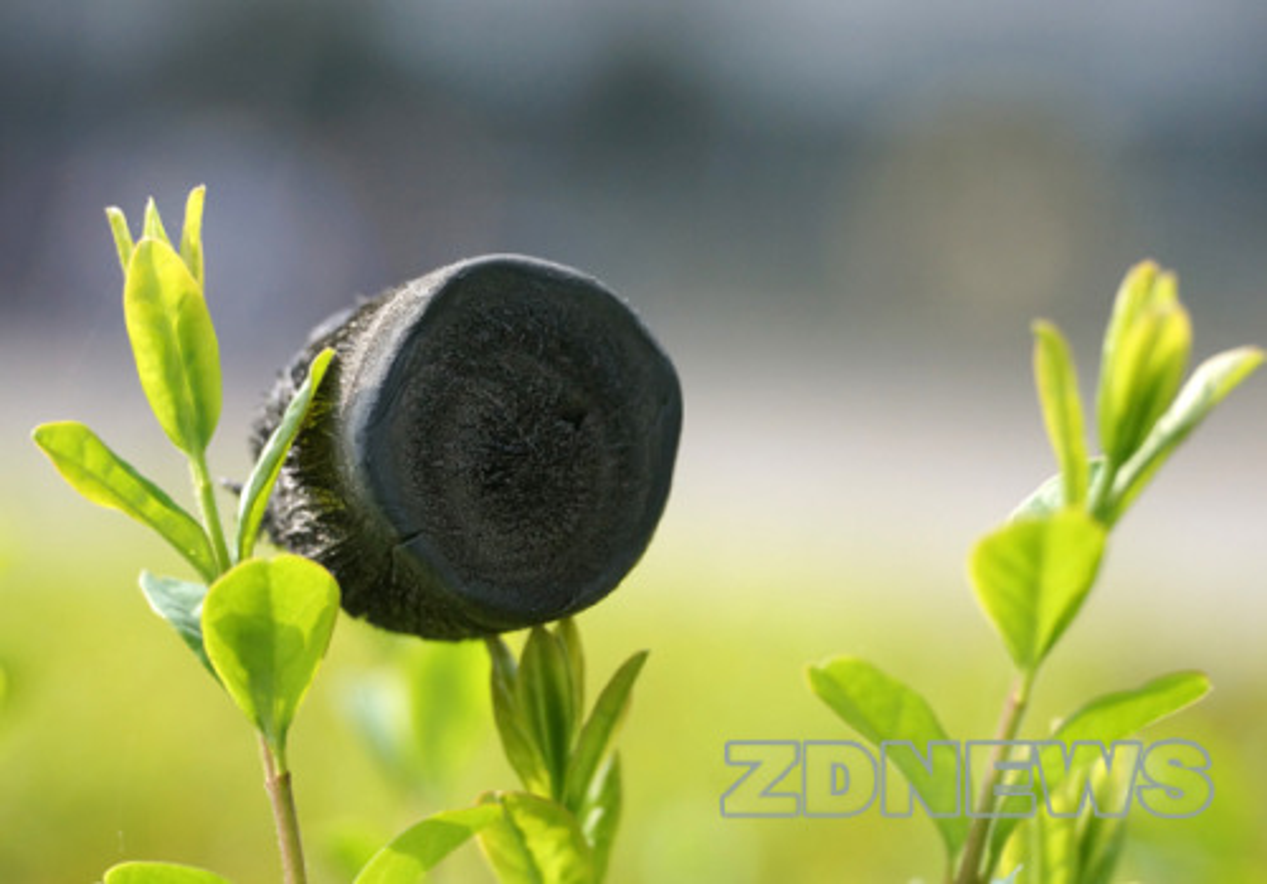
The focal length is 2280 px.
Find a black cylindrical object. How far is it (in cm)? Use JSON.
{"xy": [477, 449], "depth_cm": 21.4}
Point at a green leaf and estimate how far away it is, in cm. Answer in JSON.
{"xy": [173, 345], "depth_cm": 20.8}
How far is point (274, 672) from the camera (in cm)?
20.0
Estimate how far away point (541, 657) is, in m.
0.220
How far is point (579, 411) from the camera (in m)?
0.220
